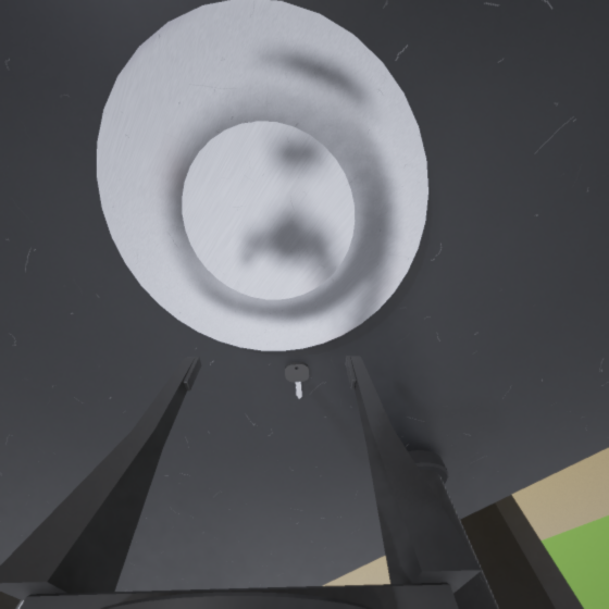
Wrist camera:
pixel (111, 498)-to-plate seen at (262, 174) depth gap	9.5 centimeters
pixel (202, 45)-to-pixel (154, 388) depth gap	15.1 centimeters
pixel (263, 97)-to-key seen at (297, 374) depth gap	12.3 centimeters
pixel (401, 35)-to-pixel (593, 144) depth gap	2.9 centimeters
